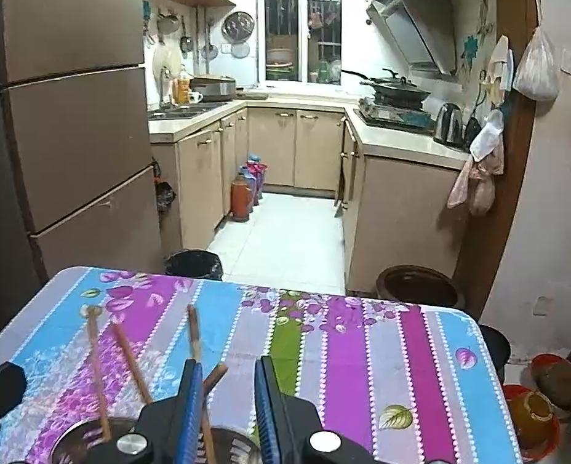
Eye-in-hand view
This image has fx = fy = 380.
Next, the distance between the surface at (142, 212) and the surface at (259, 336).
84 centimetres
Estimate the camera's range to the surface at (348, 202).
226 centimetres
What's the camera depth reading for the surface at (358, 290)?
184 centimetres
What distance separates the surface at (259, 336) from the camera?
53 centimetres
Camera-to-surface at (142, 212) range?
121 centimetres
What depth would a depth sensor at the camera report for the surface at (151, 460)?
6 centimetres
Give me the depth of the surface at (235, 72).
324 centimetres
